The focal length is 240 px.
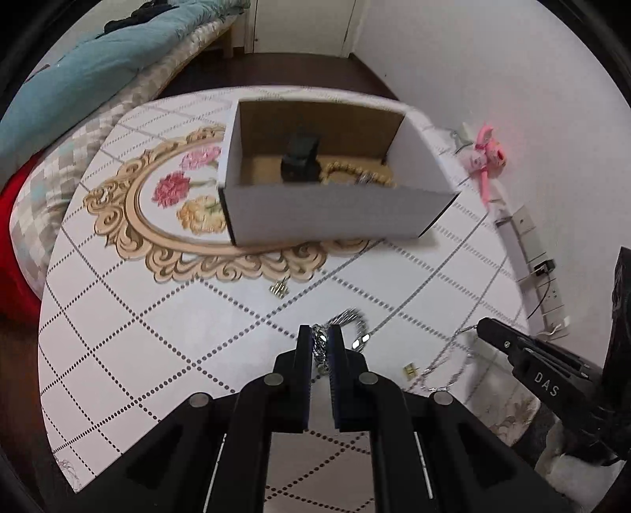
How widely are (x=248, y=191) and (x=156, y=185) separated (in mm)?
148

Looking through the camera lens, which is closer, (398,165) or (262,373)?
(262,373)

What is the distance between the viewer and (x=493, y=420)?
0.155 meters

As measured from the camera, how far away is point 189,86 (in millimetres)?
1017

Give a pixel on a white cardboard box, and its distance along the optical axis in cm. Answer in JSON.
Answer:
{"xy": [335, 213], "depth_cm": 16.8}

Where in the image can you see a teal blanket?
[99, 67]

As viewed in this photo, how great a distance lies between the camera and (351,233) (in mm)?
198

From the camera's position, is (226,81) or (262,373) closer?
(262,373)

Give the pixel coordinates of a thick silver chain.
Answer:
(360, 322)

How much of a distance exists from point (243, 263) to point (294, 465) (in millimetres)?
157

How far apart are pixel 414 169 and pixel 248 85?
1388 millimetres

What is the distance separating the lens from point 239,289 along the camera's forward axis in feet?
0.568

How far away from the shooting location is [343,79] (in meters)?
1.288

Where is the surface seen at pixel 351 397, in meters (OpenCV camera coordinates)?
(0.011, 0.040, 0.067)

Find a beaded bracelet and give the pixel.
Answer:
(347, 172)

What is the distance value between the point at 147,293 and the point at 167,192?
10.4 cm

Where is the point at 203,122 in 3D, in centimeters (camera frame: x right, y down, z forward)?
(-15.0, -19.2, 25.0)

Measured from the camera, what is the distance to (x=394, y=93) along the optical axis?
3.753 feet

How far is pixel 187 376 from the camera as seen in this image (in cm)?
14.0

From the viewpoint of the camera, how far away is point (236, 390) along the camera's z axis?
5.63 inches

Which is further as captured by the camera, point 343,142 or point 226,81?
point 226,81
